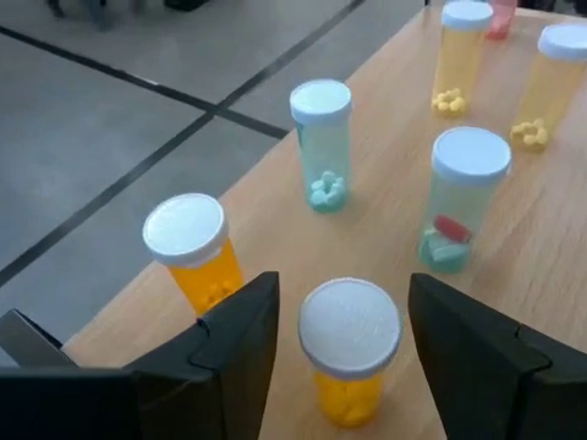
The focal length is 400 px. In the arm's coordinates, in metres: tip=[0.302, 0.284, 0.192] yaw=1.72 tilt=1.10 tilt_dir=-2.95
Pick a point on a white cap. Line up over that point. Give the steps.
White cap: pixel (186, 226)
Spot straight below the gripper: (356, 376)
Offset right in the picture: about -0.050 m
Offset up in the picture: about 0.024 m
Picture right, in the arm's axes = (cos(yaw), sin(yaw)) = (cos(1.72), sin(1.72)) = (-0.149, 0.989)
Picture up, in the arm's axes = (-sin(yaw), cos(yaw)) = (-0.989, -0.149)
Move = offset right * picture right + offset up * picture up = -0.050 * (-0.149, 0.989) + 0.024 * (-0.989, -0.149) = (-0.016, -0.053) m
Target = tip + move = (0.302, 0.284) + (-0.016, -0.053) = (0.286, 0.231) m
Length of the move = sqrt((-0.016)^2 + (-0.053)^2) = 0.055 m
Already lined up (within 0.02 m)? 0.055 >= 0.02, so no
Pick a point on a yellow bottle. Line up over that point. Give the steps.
Yellow bottle: pixel (570, 40)
Spot straight below the gripper: (356, 376)
Offset right in the picture: about 0.111 m
Offset up in the picture: about 0.128 m
Picture right, in the arm's axes = (cos(yaw), sin(yaw)) = (cos(1.72), sin(1.72)) = (-0.149, 0.989)
Picture up, in the arm's axes = (-sin(yaw), cos(yaw)) = (-0.989, -0.149)
Move = offset right * picture right + offset up * picture up = 0.111 * (-0.149, 0.989) + 0.128 * (-0.989, -0.149) = (-0.143, 0.091) m
Target = tip + move = (0.302, 0.284) + (-0.143, 0.091) = (0.159, 0.375) m
Length of the move = sqrt((-0.143)^2 + 0.091^2) = 0.169 m
Already lined up (within 0.02 m)? 0.169 >= 0.02, so no
